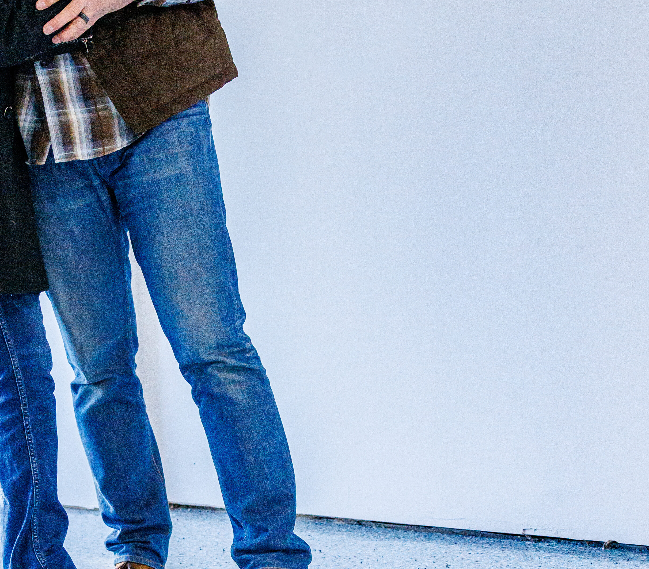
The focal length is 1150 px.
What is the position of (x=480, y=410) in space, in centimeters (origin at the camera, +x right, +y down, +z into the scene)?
(30, 25, 232)

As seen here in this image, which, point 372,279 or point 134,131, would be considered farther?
point 372,279

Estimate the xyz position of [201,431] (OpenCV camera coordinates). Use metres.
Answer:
(-0.29, 0.34, 2.70)

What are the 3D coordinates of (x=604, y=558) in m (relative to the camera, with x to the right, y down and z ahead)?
(0.50, 0.49, 2.16)

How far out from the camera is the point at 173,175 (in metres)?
1.72

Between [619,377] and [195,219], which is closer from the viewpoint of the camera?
[195,219]

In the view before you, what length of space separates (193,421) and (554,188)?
1.01 metres

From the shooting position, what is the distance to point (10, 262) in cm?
168

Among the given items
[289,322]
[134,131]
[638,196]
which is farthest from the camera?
[289,322]

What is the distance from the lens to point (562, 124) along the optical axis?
86.4 inches

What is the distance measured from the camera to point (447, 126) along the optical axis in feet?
7.58

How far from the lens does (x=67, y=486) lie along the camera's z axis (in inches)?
113

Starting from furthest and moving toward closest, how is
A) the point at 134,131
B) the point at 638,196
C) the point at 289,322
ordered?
the point at 289,322 > the point at 638,196 > the point at 134,131

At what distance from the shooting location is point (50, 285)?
179 cm

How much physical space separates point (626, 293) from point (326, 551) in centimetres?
75

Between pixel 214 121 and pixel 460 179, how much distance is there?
634 mm

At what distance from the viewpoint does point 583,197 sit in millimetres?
2190

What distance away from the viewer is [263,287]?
2.57 metres

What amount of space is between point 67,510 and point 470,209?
1336mm

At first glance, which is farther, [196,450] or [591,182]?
[196,450]

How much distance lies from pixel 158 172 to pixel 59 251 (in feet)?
0.70

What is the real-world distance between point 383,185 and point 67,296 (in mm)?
829

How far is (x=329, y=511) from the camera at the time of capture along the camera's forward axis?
8.21 feet
